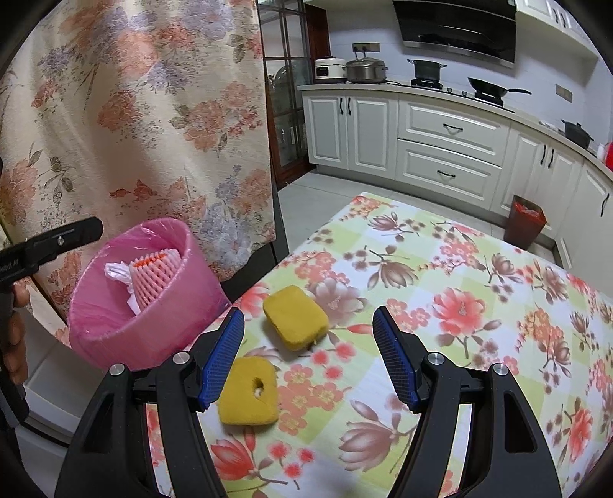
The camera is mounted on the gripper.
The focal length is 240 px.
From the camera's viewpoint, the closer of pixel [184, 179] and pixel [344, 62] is pixel [184, 179].
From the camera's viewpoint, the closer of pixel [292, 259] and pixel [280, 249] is pixel [292, 259].
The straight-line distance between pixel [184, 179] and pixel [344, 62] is sixty-nine inches.
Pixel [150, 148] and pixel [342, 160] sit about sixty-five inches from each other.
